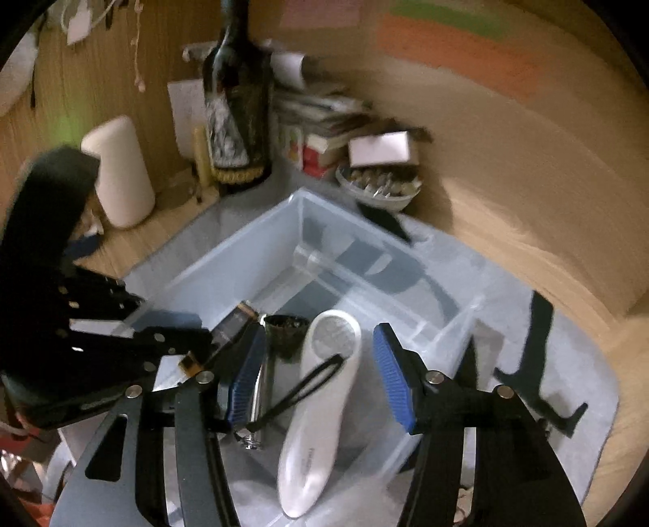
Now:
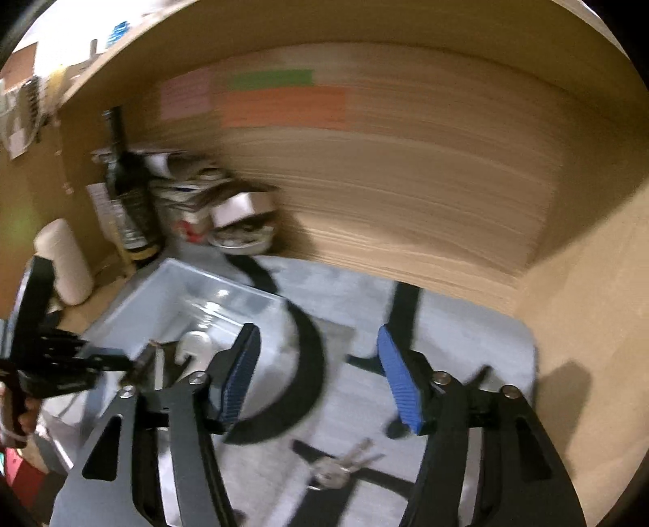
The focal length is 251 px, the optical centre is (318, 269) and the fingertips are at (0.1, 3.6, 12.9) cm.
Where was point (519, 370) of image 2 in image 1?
[603, 416]
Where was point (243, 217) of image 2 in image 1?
[392, 161]
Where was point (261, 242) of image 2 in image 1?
[404, 198]
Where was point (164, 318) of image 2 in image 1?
[267, 271]
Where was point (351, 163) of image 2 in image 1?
[522, 145]
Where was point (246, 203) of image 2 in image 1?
[403, 145]
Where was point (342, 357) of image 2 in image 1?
[491, 369]
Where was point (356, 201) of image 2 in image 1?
[515, 187]
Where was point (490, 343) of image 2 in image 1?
[592, 382]
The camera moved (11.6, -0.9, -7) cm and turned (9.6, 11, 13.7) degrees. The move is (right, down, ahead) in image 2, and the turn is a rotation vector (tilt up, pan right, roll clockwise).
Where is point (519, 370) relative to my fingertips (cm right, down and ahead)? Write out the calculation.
Same point in image 1: (603, 416)
Lens distortion: too large to triangulate
Depth ≈ 20.4 cm
Right of the camera ≈ 23.6 cm
Down from the camera ≈ 11.9 cm
From the fingertips = (right, down, depth) - fingertips = (23.6, 11.9, 20.4) - (0.1, 3.6, 12.9) = (23.5, 8.3, 7.5) cm
Between the fingers? no
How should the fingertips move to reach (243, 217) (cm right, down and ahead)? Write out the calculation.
Same point in image 1: (392, 161)
Lens distortion: too large to triangulate
Depth ≈ 34.8 cm
Right of the camera ≈ -10.8 cm
Down from the camera ≈ -7.6 cm
From the fingertips = (right, down, depth) - fingertips = (-10.8, -7.6, 34.8) - (0.1, 3.6, 12.9) = (-10.9, -11.2, 21.9) cm
Between the fingers? no
